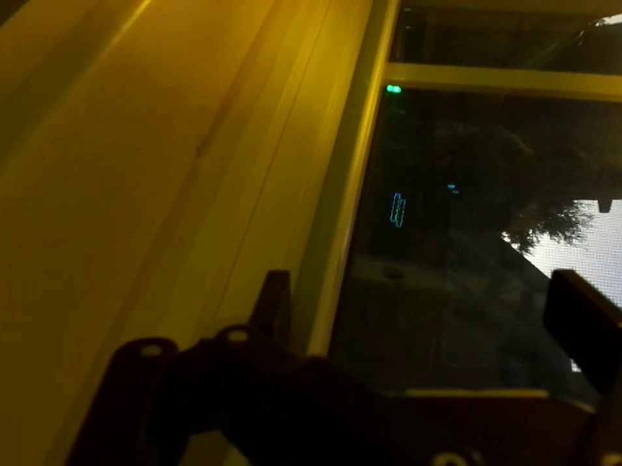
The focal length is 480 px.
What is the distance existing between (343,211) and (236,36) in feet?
0.275

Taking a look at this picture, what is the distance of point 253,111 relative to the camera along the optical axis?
0.196m

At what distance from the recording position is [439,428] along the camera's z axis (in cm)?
7.6

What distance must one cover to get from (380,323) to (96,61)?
0.522ft

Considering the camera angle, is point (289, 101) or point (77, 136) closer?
point (77, 136)

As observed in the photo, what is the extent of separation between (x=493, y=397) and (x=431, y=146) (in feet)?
0.582

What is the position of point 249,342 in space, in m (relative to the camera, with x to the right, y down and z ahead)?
(-0.014, 0.026, 0.113)

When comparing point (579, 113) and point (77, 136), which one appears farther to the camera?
point (579, 113)

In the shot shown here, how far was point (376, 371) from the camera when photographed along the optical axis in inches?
8.45

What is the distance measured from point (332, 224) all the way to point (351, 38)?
0.120m

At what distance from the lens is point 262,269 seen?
0.547 ft

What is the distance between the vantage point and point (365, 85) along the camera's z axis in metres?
0.234

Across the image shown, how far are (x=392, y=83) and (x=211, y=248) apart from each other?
15.7 cm

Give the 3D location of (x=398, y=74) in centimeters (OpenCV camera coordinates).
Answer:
(4.9, -8.8, 26.2)

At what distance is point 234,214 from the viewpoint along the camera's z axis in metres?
0.169

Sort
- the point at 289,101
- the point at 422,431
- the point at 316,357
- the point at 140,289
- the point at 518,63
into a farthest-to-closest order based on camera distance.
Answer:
the point at 518,63, the point at 289,101, the point at 140,289, the point at 316,357, the point at 422,431

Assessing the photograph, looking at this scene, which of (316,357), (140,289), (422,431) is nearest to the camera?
(422,431)

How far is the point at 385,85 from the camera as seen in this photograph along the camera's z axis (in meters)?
0.262

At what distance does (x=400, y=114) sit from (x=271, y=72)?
82mm

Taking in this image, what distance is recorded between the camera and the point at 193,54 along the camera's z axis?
16.7 centimetres

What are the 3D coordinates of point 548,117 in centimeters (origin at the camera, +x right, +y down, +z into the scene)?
(12.4, -6.0, 24.5)

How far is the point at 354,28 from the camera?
256 millimetres

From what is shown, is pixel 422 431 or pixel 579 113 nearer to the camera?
pixel 422 431
